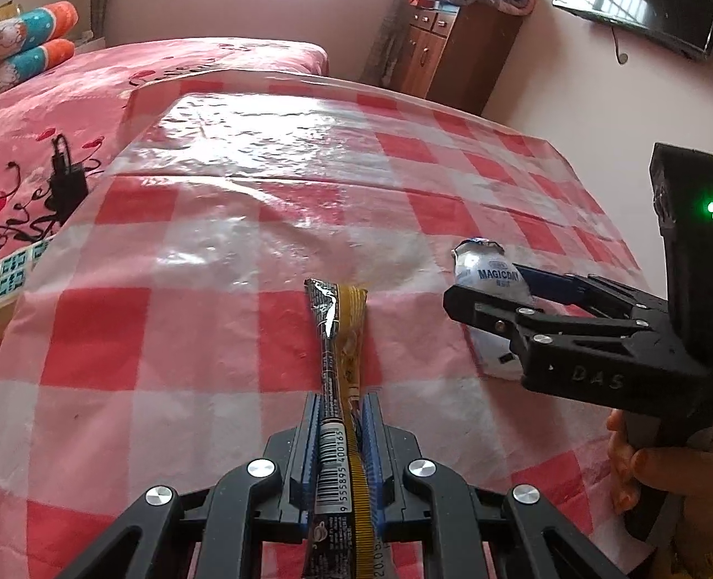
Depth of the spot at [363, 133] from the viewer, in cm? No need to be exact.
It's roughly 33 cm from the lens.
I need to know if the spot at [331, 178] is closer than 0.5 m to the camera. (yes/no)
Yes
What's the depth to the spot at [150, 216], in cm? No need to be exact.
18 cm or so.
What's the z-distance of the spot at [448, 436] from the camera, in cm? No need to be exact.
Its depth is about 14 cm.
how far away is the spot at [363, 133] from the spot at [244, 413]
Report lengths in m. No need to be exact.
Looks like 0.30 m.
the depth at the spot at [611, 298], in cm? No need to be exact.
Estimated at 16 cm.
